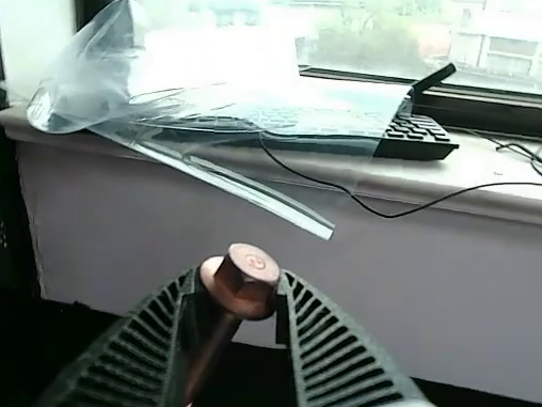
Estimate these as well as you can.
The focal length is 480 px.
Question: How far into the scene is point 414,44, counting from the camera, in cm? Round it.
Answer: 77 cm

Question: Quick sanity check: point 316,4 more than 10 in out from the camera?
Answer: yes

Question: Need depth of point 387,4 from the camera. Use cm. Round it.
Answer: 75 cm

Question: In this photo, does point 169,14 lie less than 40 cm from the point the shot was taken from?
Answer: no

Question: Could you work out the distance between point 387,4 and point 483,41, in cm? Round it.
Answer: 16 cm

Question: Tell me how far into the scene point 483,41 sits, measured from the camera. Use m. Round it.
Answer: 0.75 m

